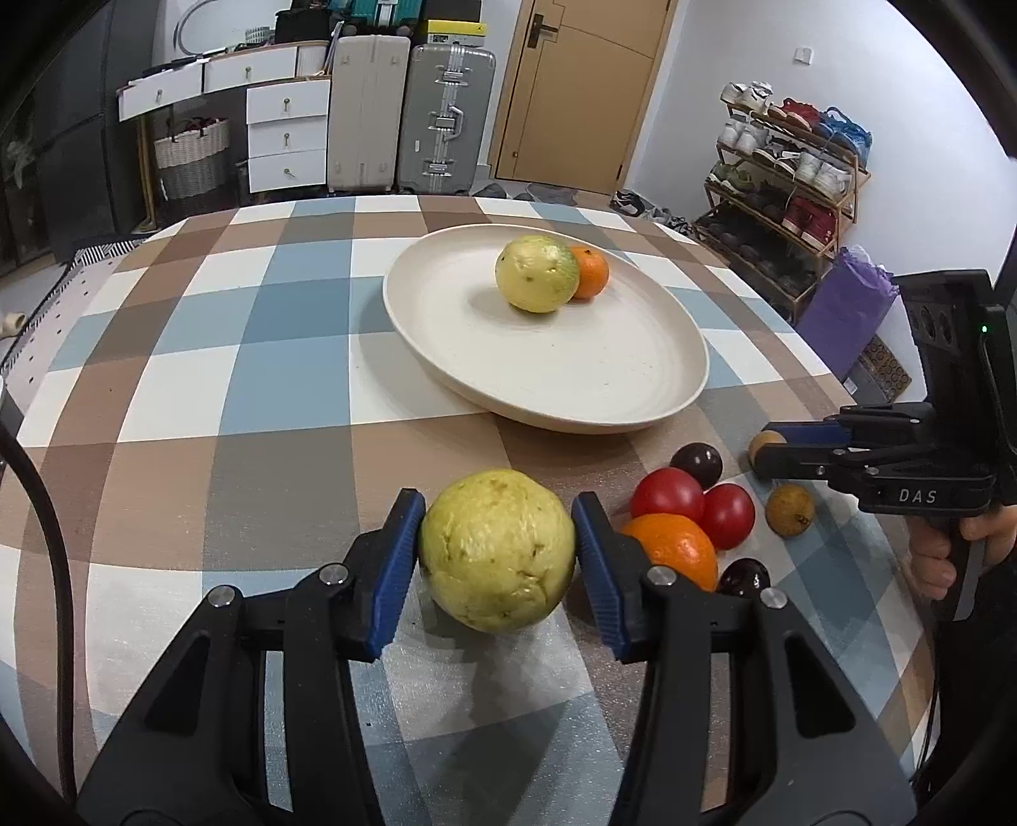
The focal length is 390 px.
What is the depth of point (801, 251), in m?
1.15
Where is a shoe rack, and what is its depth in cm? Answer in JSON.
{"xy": [789, 185], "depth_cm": 107.6}
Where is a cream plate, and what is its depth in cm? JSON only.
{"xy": [572, 394], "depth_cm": 19.8}
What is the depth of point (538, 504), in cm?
10.0
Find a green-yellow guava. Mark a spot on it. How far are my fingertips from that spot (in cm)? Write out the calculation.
Where the fingertips would meet: pixel (497, 499), depth ≈ 13.1 cm
Green-yellow guava: pixel (536, 272), depth ≈ 20.8 cm
Ahead = object depth − fingertip depth = 20.8 − 13.1 = 7.7 cm
Right of the fingertips ≈ 2.1 cm
Down from the fingertips ≈ -10.3 cm
Straight-line distance = √(ahead² + right² + down²) = √(7.7² + 2.1² + (-10.3)²) = 13.0 cm
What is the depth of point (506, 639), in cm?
11.4
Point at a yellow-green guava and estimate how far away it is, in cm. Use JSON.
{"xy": [498, 549], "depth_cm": 9.0}
